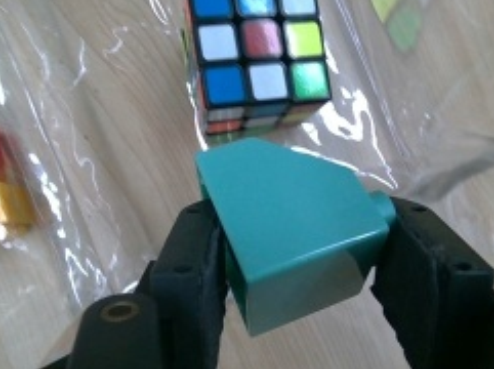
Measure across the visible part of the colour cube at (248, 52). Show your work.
Real size ≈ 5.7 cm
Opposite edges: (191, 60), (323, 42)
Size in pixels = √((323 − 191)² + (60 − 42)²) = 133 px
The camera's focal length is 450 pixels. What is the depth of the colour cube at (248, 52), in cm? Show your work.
Depth = focal length × real size / size in pixels = 450 × 5.7 / 133 = 19.3 cm
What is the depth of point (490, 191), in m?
0.27
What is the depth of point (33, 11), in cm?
22.7
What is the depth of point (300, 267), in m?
0.09
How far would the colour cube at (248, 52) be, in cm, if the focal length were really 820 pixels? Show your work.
Depth = focal length × real size / size in pixels = 820 × 5.7 / 133 = 35.1 cm
